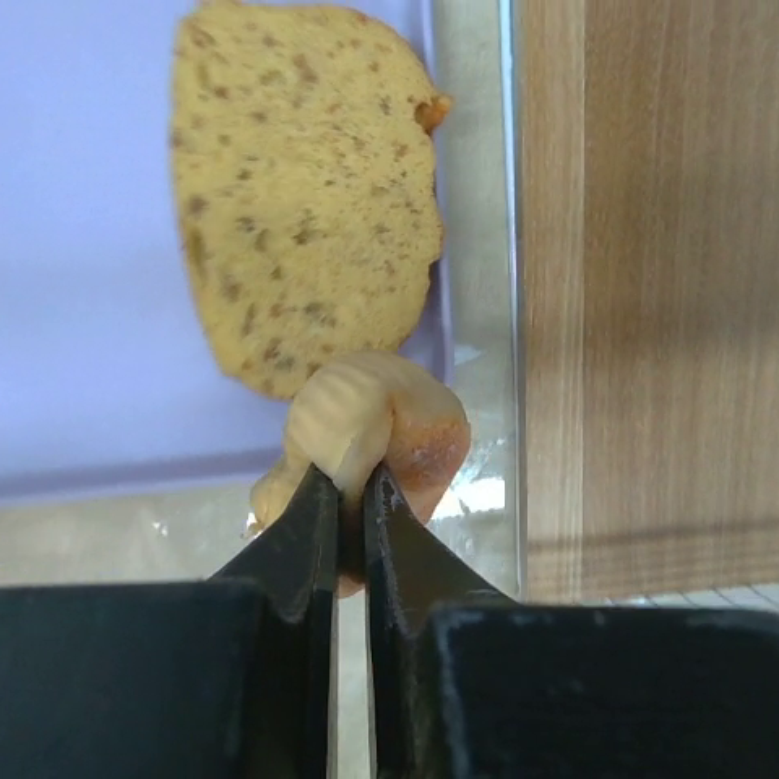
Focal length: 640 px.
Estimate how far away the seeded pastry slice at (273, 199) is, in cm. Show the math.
Real size ≈ 7.7 cm
Endpoints: (174, 195), (437, 208)
Size in the image = sqrt((437 - 174)^2 + (208 - 195)^2) = 263 px
Distance from the camera = focal length * real size / size in the image = 640 * 7.7 / 263 = 18.7 cm
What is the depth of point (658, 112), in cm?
20.0
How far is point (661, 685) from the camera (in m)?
0.030
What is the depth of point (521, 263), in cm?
20.9
